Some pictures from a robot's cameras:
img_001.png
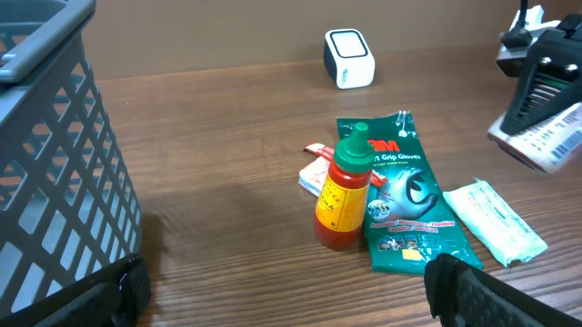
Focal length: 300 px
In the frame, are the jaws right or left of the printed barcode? left
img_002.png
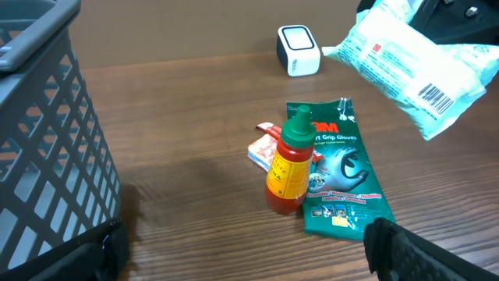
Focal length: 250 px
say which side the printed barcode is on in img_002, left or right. right
